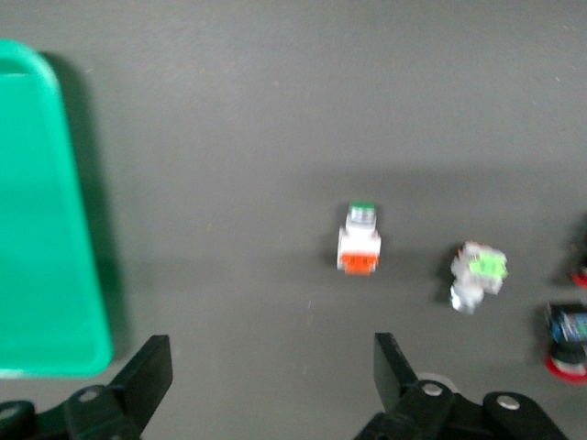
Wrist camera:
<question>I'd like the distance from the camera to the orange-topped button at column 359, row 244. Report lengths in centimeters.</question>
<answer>approximately 32.9 cm</answer>
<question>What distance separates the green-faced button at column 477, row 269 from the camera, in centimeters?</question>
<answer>approximately 33.2 cm</answer>
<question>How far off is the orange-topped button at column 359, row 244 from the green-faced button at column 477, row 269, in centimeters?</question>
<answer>approximately 11.4 cm</answer>
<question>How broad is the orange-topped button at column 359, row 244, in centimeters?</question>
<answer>approximately 3.9 cm</answer>
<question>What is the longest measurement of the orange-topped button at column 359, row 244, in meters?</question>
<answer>approximately 0.067 m</answer>
